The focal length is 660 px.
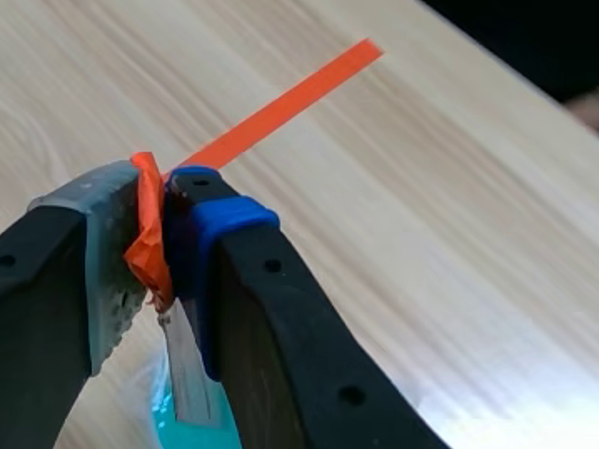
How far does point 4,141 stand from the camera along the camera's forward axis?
1.432 feet

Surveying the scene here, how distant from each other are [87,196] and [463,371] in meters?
0.344

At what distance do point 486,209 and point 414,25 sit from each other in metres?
0.168

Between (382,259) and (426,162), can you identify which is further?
(426,162)

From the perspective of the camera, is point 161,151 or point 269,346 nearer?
point 269,346

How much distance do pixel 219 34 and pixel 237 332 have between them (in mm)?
444

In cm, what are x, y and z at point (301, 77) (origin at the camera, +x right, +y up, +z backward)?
(0.1, 11.2, -49.2)

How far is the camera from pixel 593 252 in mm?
457

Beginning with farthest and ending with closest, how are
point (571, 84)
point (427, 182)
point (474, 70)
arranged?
1. point (571, 84)
2. point (474, 70)
3. point (427, 182)

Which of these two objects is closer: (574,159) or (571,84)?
(574,159)

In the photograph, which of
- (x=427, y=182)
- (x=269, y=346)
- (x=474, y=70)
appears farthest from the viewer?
(x=474, y=70)

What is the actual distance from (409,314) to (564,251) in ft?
0.389

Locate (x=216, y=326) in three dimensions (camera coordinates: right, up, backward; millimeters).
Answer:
(-14, -17, -108)

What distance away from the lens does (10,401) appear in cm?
8.2

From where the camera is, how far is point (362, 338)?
410 mm

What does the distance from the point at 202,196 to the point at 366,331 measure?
12.41 inches

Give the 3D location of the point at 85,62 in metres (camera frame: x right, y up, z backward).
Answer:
(-0.162, 0.123, -0.475)

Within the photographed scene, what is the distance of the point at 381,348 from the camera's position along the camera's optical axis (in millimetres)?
409

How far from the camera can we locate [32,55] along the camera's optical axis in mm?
471

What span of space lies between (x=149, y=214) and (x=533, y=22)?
593mm

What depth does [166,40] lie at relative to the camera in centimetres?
49.4

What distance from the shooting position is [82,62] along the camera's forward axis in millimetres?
475

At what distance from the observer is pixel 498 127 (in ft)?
1.619
